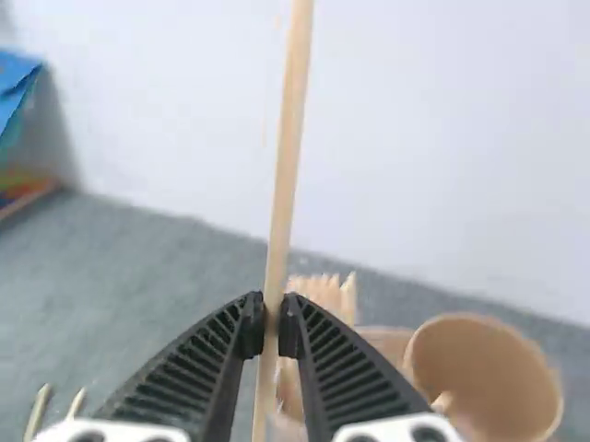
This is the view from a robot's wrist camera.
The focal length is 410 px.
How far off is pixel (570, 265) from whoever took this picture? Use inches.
17.4 in
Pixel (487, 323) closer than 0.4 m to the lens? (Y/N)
Y
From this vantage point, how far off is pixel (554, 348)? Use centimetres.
45.3 cm
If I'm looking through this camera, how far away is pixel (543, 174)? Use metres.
0.402 m
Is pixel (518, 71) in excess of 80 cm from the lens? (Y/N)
N
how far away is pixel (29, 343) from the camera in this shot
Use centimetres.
41.9 cm
